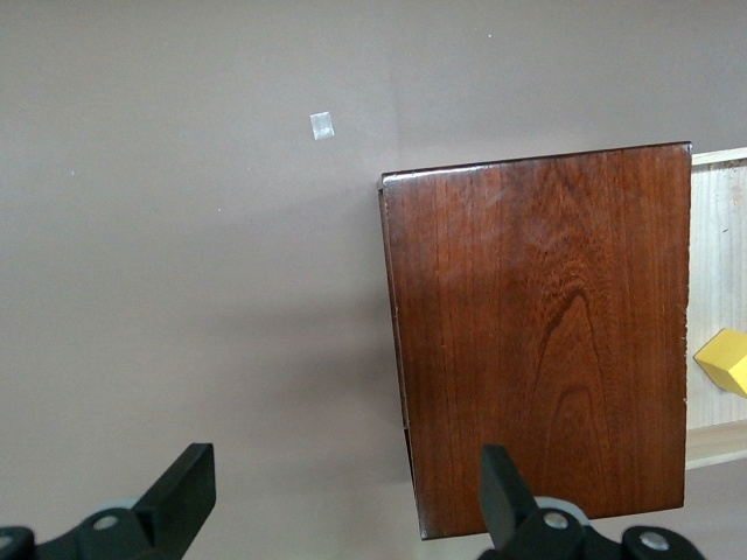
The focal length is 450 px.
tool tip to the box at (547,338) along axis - 230mm.
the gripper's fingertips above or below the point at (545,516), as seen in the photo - Above.
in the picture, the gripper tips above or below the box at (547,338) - Below.
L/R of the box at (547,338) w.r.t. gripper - Right.
